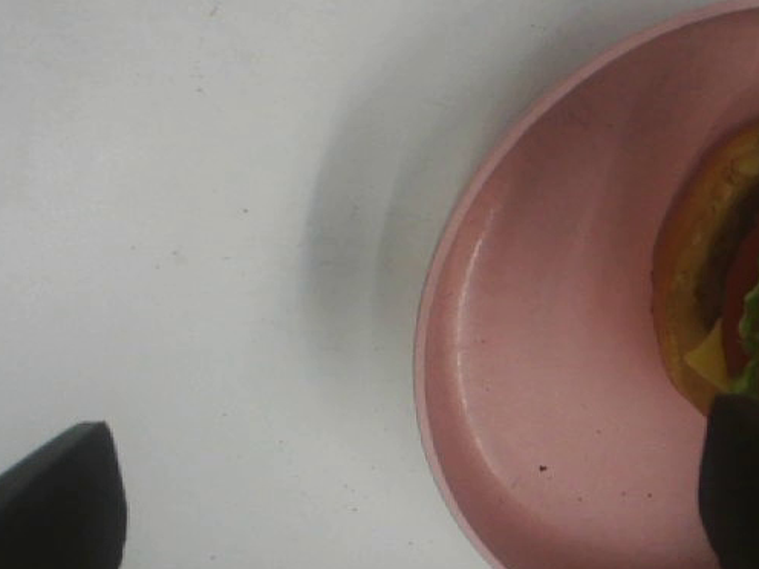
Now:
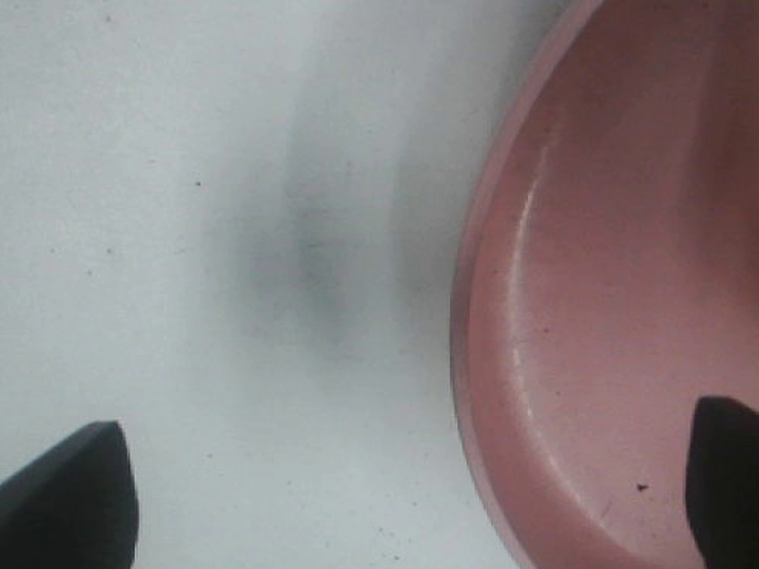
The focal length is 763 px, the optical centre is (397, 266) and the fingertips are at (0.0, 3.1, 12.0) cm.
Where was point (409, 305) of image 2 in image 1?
[385, 314]
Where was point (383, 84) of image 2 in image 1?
[385, 155]
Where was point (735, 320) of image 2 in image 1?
[616, 347]
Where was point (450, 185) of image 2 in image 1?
[424, 230]
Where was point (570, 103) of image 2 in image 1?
[511, 182]
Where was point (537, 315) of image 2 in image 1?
[477, 330]
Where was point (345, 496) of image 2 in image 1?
[321, 457]
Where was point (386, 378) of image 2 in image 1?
[363, 367]
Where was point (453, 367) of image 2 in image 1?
[414, 361]
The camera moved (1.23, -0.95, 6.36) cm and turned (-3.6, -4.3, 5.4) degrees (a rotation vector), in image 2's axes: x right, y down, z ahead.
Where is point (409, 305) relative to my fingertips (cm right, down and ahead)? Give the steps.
In image 1: (385, 314)
Lens distortion: small
With the camera's turn undone = (385, 314) rotated by (3.6, 4.3, -5.4) degrees = (445, 264)
Shift in y = 264 − 305 = -41 px
Pixels from centre = 264 − 266 = -2 px
Depth = (focal length × move down − pixels from centre × move ahead) / shift = (763 × (-0.95) − (-2) × 6.36) / (-41) = (-724.85 − (-12.72)) / (-41) = -712.13 / (-41) = 17.4 cm
Right of the camera = (x − centre x) × depth / focal length = (409 − 397) × 17.4 / 763 = 0.3 cm
Down from the camera = (y − centre y) × depth / focal length = (305 − 266) × 17.4 / 763 = 0.9 cm
From the fingertips = (right, down, depth) − fingertips = (0.3, 0.9, 17.4) − (0.0, 3.1, 12.0) = (0.3, -2.2, 5.4) cm
Would the fingertips close on that exact spot? no
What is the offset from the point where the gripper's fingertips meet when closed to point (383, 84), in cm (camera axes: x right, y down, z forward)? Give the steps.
In image 1: (385, 155)
Lens distortion: small
With the camera's turn undone = (385, 155) rotated by (3.6, 4.3, -5.4) degrees = (430, 104)
Shift in x = 430 − 383 = 47 px
Pixels from centre = 430 − 397 = 33 px
Depth = (focal length × move right − pixels from centre × move ahead) / shift = (763 × 1.23 − 33 × 6.36) / 47 = (938.49 − 209.88) / 47 = 728.61 / 47 = 15.5 cm
Right of the camera = (x − centre x) × depth / focal length = (383 − 397) × 15.5 / 763 = -0.3 cm
Down from the camera = (y − centre y) × depth / focal length = (84 − 266) × 15.5 / 763 = -3.7 cm
From the fingertips = (right, down, depth) − fingertips = (-0.3, -3.7, 15.5) − (0.0, 3.1, 12.0) = (-0.3, -6.8, 3.5) cm
Would the fingertips close on that exact spot? no
